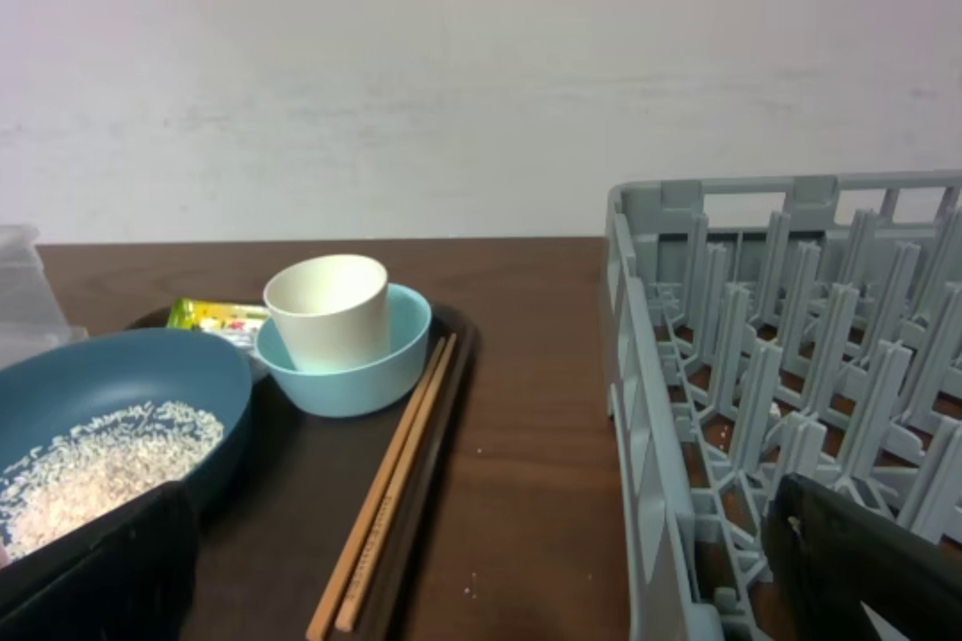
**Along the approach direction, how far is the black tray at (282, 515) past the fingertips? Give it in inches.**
6.6 inches

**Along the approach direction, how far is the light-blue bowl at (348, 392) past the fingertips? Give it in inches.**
9.2 inches

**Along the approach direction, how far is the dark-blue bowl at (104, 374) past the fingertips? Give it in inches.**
10.8 inches

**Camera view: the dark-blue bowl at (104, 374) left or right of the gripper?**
left

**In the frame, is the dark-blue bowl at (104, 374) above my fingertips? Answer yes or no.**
yes

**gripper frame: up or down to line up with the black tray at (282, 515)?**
down

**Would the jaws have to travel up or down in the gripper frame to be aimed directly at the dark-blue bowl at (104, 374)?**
down

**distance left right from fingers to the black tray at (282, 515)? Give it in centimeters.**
10.4 centimeters to the left

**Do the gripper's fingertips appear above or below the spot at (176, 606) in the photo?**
above

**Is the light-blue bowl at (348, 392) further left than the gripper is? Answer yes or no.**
yes

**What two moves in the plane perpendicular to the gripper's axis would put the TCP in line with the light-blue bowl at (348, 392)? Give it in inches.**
3.1 inches to the left, then 4.7 inches down

